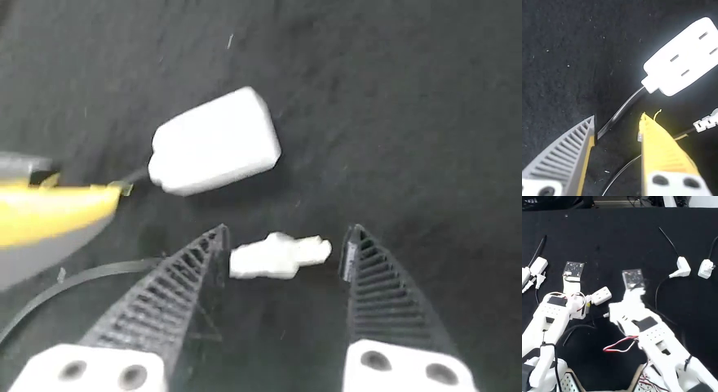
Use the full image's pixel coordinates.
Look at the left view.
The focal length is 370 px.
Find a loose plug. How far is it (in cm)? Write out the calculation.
Position in the image: (281, 256)
Opposite edges: (279, 278), (280, 233)
Size in the image = √((280 - 279)² + (278 - 233)²) = 45 px
True size ≈ 1.9 cm
Depth = focal length · true size / size in the image = 370 · 1.9 / 45 = 15.6 cm
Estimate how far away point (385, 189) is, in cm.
15.1
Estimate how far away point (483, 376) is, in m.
0.132
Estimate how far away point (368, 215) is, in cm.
15.0
